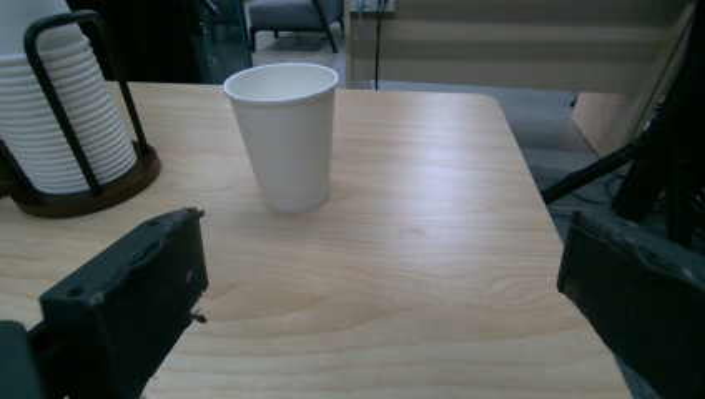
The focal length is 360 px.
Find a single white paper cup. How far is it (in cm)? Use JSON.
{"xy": [286, 138], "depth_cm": 22.5}
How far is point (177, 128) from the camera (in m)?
0.393
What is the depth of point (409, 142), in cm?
35.8
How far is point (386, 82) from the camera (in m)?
1.534
